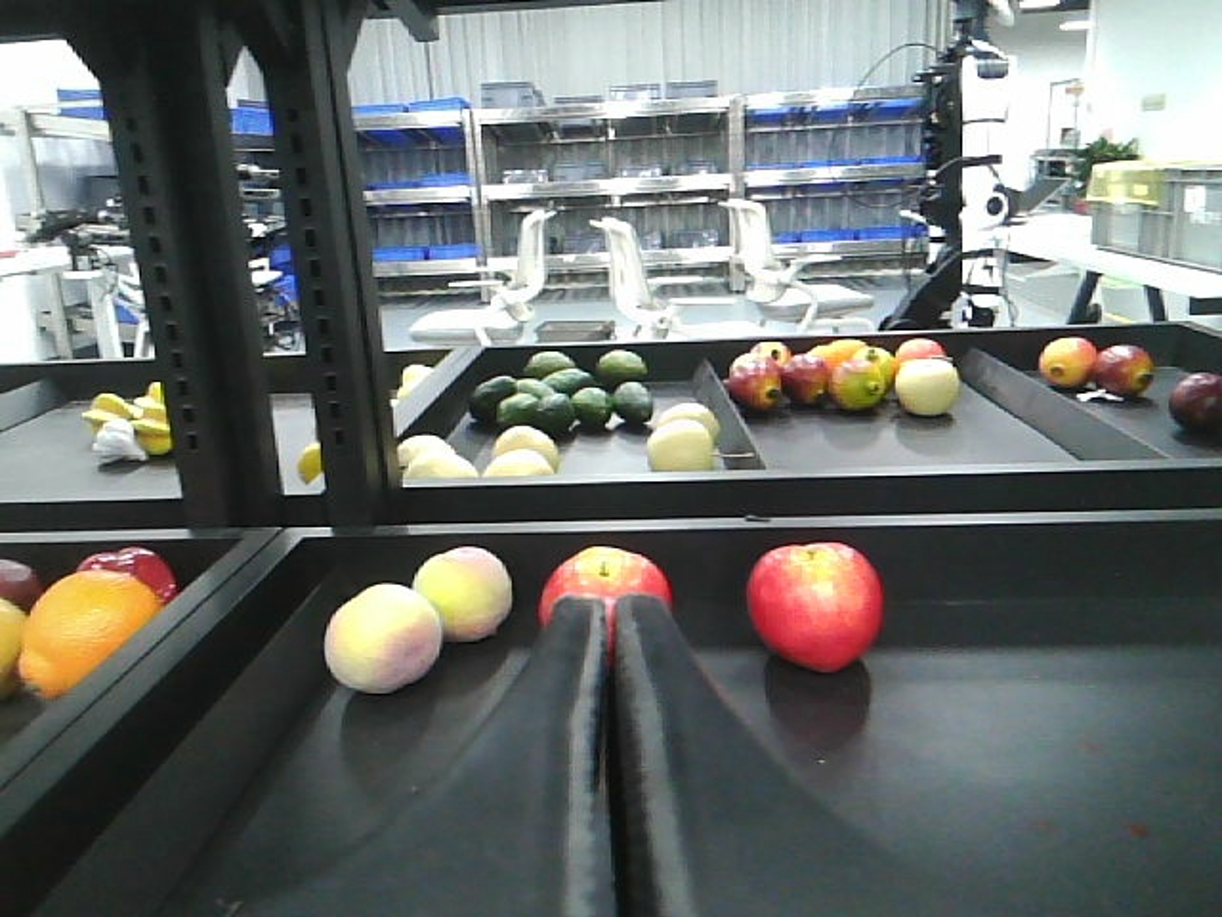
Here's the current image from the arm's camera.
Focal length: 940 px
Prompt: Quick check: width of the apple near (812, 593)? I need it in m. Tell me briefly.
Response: 0.095 m

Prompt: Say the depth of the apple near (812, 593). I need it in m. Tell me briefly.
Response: The apple near (812, 593) sits about 0.671 m away.

